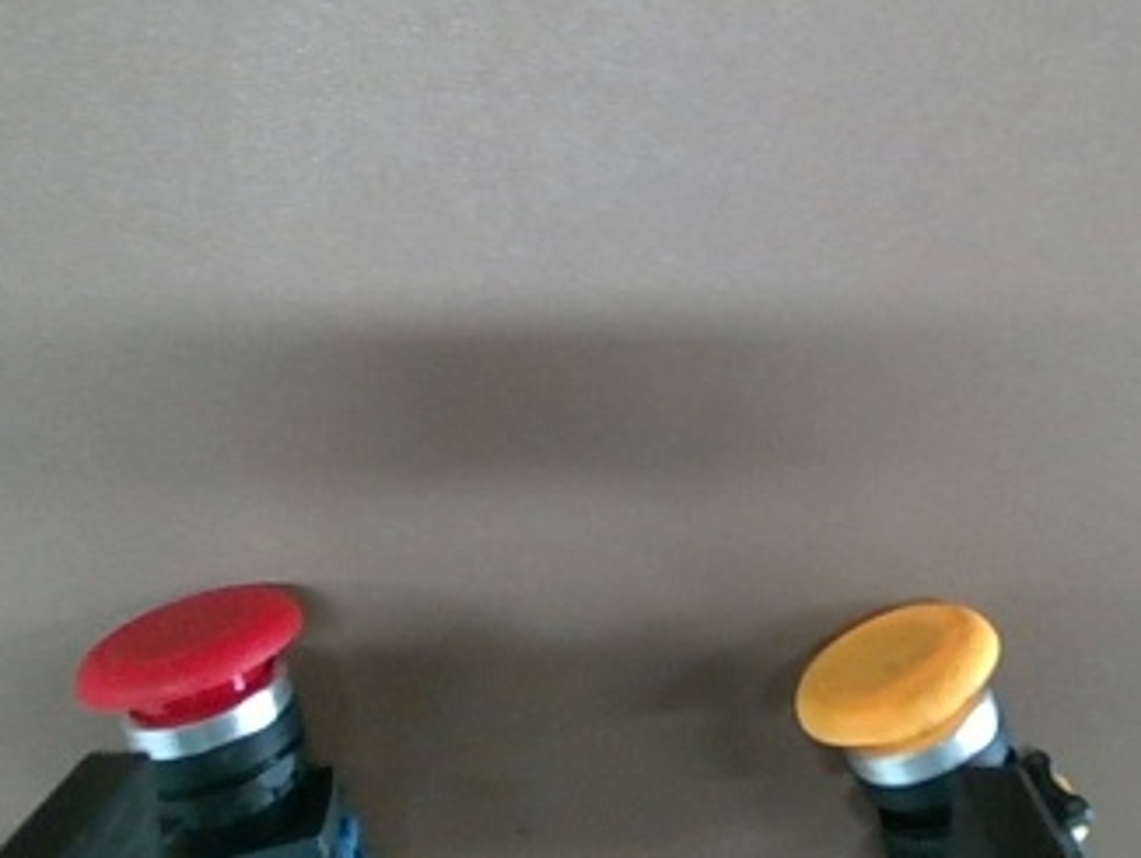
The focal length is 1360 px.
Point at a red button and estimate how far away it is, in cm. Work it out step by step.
Pixel: (183, 663)
Opposite edges: (83, 700), (302, 618)
Apparent size = √((302 − 83)² + (700 − 618)²) = 234 px
Actual size ≈ 3.8 cm
Distance from the camera = focal length × actual size / apparent size = 1360 × 3.8 / 234 = 22.1 cm
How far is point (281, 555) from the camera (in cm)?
25.6
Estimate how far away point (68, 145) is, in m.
0.246
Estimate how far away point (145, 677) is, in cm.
22.8
